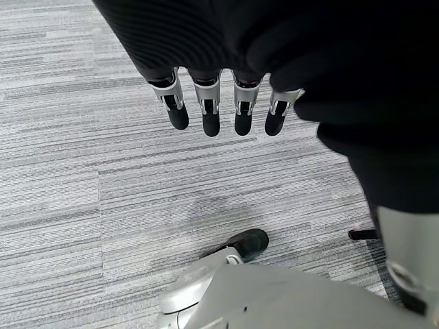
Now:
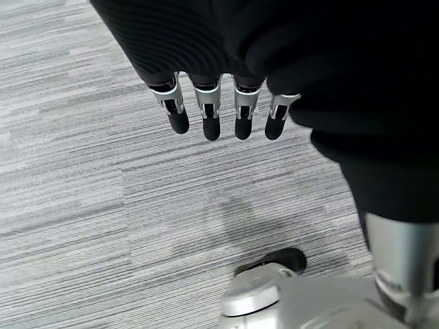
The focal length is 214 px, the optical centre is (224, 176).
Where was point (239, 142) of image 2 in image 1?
[229, 152]
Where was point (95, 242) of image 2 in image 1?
[61, 252]
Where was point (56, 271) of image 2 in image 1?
[13, 283]
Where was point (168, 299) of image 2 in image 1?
[142, 317]
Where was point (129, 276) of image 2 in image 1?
[100, 291]
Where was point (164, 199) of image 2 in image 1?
[145, 206]
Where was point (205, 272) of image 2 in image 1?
hidden
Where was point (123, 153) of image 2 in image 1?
[101, 152]
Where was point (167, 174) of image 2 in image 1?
[150, 179]
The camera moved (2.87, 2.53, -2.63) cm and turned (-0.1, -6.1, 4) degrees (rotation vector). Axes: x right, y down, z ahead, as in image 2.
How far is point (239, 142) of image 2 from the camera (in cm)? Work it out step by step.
In image 1: (229, 152)
Lens distortion: small
Without the rotation = (229, 152) rotated by (0.1, 6.1, -4) degrees = (250, 150)
Disparity in x = 250 − 239 = 11 px
Pixels from centre = 250 − 224 = 26 px
Depth = (focal length × move right − pixels from centre × move ahead) / disparity = (214 × 2.87 − 26 × (-2.63)) / 11 = (614.18 − (-68.38)) / 11 = 682.56 / 11 = 62.1 cm
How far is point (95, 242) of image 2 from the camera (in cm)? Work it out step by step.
In image 1: (61, 252)
Lens distortion: small
Without the rotation = (61, 252) rotated by (0.1, 6.1, -4) degrees = (100, 256)
Disparity in y = 256 − 242 = 14 px
Pixels from centre = 256 − 176 = 80 px
Depth = (focal length × move down − pixels from centre × move ahead) / disparity = (214 × 2.53 − 80 × (-2.63)) / 14 = (541.42 − (-210.4)) / 14 = 751.82 / 14 = 53.7 cm
